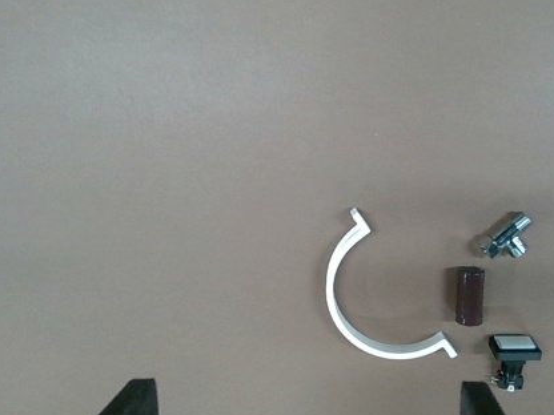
> In this picture, how far from the camera is point (84, 315)? Answer in metres. Roughly is fine.
~0.61 m
> distance point (430, 318) and point (513, 198)
Answer in metres. Roughly is fine.
~0.16 m
> So how far away from us is point (149, 221) in this picture? Answer in metres. Roughly is fine.
~0.59 m
> Camera-to-point (195, 294) range? Answer in metres. Roughly is fine.
~0.60 m
> depth from camera for point (430, 318)
Answer in metres. Roughly is fine.
~0.57 m
